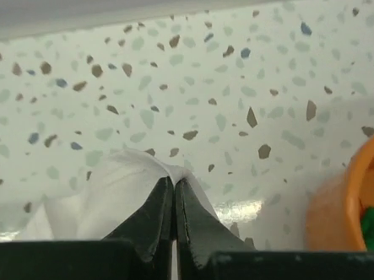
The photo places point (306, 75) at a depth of 0.433 meters.
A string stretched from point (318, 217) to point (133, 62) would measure 0.292 meters.
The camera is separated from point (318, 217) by 0.318 meters.
